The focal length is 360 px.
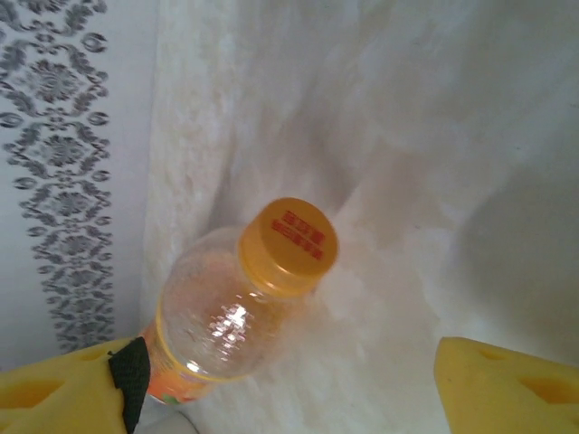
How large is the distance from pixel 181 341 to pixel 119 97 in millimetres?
208

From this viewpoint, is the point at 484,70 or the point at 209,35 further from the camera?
the point at 209,35

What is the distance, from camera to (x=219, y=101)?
0.201 metres

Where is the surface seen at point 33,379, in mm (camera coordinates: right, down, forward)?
(-51, 32, 71)

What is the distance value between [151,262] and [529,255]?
374 millimetres

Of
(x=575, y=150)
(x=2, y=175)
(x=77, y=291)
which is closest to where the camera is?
(x=575, y=150)

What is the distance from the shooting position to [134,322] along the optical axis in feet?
1.721

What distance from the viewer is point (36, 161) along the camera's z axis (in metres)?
0.276

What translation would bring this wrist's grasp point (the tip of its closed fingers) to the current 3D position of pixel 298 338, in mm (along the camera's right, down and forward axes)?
(4, 26, 92)

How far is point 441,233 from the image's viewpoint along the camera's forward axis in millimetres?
109

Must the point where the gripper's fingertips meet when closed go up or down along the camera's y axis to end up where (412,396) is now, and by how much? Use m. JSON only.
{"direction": "down", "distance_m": 0.030}

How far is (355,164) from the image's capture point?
131 millimetres

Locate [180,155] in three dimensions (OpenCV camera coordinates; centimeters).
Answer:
(-8.1, -4.8, 26.3)

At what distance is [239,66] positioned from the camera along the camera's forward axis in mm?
178

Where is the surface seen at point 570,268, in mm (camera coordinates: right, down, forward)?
(67, 11, 84)

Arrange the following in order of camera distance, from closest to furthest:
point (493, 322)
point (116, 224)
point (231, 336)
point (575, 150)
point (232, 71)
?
1. point (575, 150)
2. point (493, 322)
3. point (231, 336)
4. point (232, 71)
5. point (116, 224)

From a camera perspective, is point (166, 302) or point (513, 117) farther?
point (166, 302)

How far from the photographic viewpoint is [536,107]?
83 mm

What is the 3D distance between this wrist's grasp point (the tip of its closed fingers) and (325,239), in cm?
3.9

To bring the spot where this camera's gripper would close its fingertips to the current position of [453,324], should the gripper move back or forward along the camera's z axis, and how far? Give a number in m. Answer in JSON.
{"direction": "forward", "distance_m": 0.018}

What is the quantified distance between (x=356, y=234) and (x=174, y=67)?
0.603ft

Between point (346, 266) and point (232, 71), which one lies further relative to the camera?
point (232, 71)

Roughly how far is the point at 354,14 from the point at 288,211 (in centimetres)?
6.9

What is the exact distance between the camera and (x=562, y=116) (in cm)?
7.9

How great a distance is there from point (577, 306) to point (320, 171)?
0.305 feet

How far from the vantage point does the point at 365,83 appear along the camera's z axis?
12.0 centimetres

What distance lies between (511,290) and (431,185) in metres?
0.036
